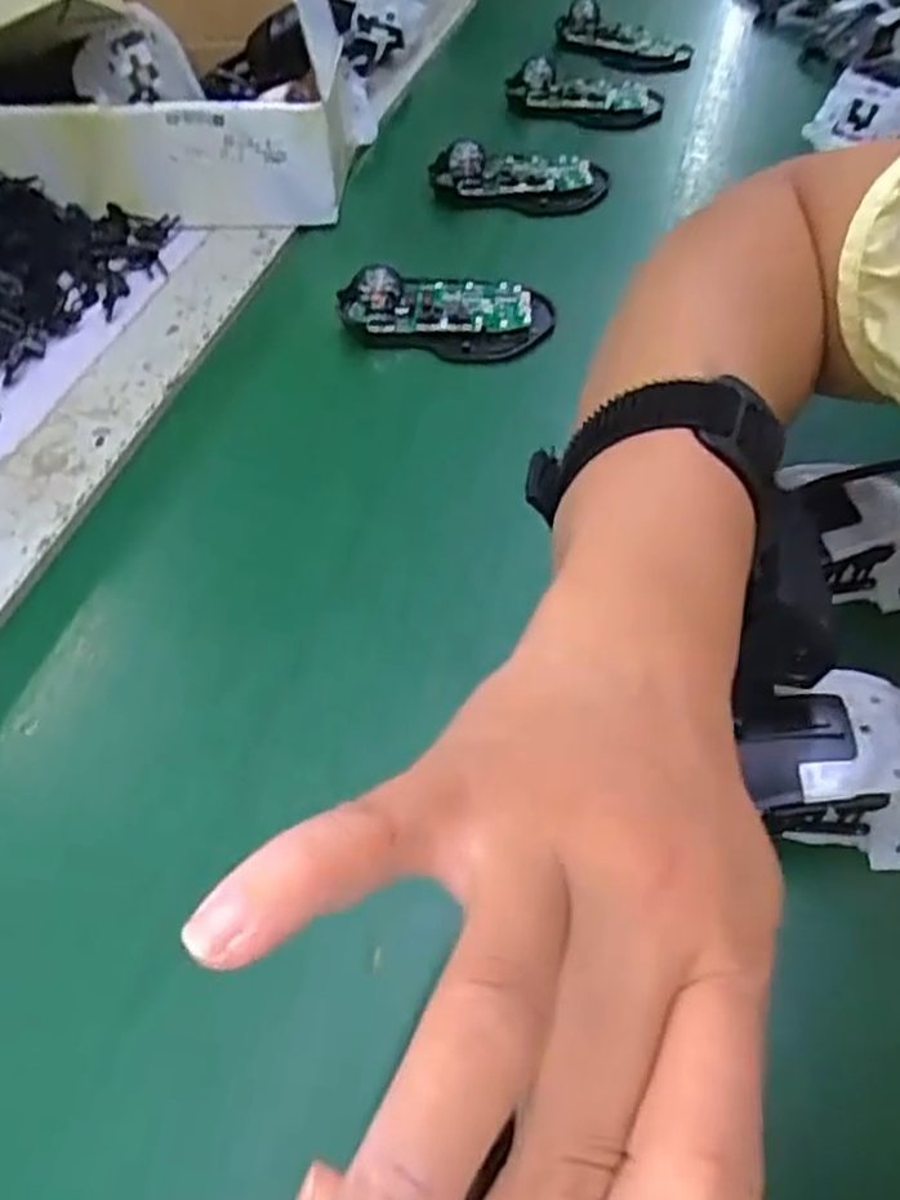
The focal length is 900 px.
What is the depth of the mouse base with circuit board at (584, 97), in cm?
67.2
